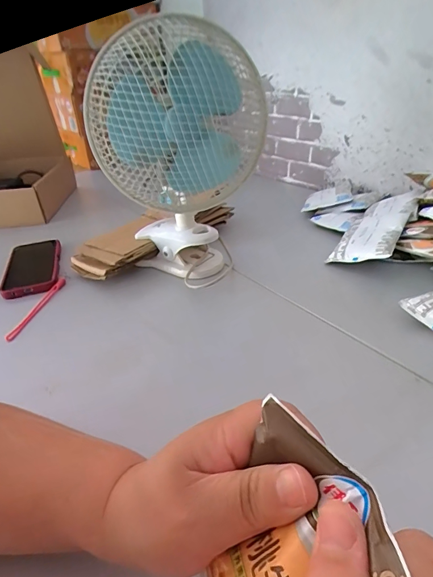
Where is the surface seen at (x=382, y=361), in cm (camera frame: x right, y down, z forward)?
(17.4, 7.6, 38.9)

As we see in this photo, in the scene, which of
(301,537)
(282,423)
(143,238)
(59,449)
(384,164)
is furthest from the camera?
(384,164)

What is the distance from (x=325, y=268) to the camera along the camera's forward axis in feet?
1.91

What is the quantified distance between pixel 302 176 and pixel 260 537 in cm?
86.3

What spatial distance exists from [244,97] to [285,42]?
1.615 ft

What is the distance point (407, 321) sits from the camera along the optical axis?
45.9cm

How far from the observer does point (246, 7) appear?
767mm

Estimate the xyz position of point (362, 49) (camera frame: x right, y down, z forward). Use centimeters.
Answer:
(26.0, -42.8, 66.4)

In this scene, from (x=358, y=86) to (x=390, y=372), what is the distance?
22.67 inches

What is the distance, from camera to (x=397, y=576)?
0.12 meters

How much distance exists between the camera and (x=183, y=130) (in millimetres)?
408

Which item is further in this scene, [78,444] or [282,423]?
[78,444]

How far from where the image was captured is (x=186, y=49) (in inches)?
14.85

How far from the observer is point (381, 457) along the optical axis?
313 millimetres

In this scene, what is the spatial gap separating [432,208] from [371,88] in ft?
0.90

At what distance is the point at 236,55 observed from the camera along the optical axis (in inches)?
15.95

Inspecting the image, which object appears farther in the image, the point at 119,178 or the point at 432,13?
the point at 432,13

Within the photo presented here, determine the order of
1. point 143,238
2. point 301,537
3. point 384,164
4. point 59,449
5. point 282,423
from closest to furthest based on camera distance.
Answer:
point 301,537 < point 282,423 < point 59,449 < point 143,238 < point 384,164

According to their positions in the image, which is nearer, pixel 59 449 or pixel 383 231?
pixel 59 449

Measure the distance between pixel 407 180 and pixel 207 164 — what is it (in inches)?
17.87

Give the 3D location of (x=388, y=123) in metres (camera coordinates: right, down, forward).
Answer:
(0.319, -0.307, 0.690)

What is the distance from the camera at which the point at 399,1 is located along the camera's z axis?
0.59 meters

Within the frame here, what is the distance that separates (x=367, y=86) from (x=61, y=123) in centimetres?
152.8
